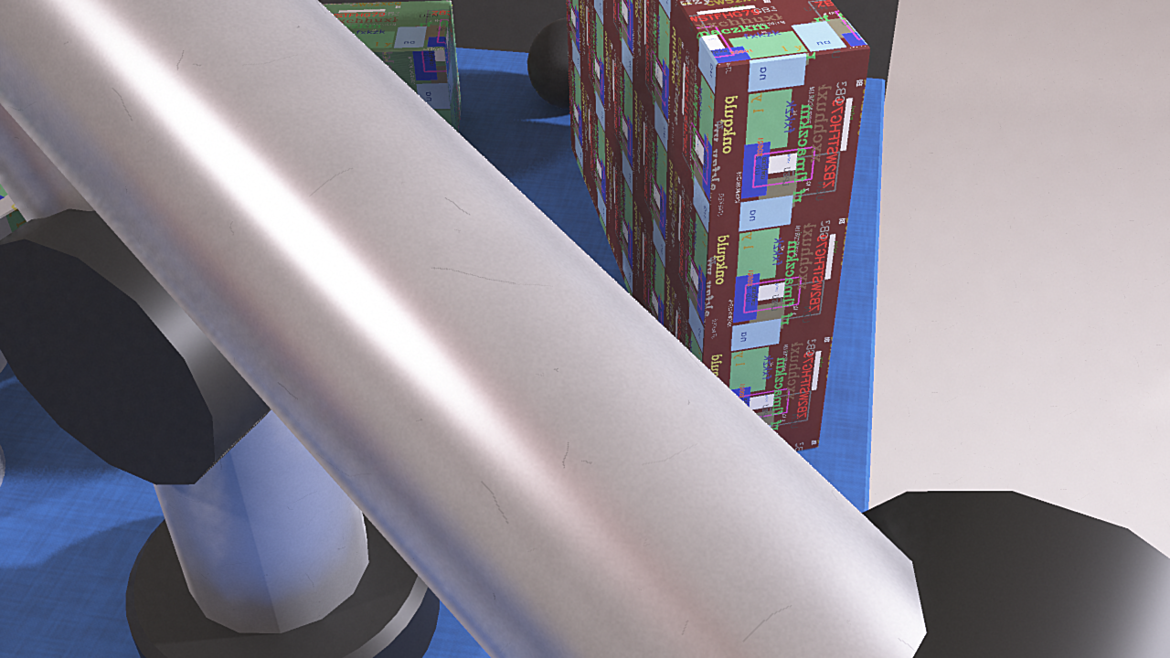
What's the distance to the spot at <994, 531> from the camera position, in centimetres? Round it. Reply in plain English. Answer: The spot at <994, 531> has a depth from the camera of 22cm.
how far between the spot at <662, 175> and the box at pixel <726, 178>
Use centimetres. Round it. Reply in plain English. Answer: In the real scene, the spot at <662, 175> and the box at pixel <726, 178> are separated by 8cm, point to point.
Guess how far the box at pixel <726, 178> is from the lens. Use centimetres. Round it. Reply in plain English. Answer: The camera sees the box at pixel <726, 178> at a depth of 48cm.
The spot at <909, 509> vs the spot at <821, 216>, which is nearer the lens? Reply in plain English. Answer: Of the spot at <909, 509> and the spot at <821, 216>, the camera is closer to the spot at <909, 509>.
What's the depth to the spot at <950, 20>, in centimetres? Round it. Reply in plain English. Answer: The depth of the spot at <950, 20> is 268cm.
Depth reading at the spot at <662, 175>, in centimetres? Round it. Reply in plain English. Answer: The z-distance from the camera to the spot at <662, 175> is 56cm.
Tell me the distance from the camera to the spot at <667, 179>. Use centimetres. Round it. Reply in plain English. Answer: The range from the camera to the spot at <667, 179> is 55cm.
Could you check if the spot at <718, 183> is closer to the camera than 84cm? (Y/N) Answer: Y
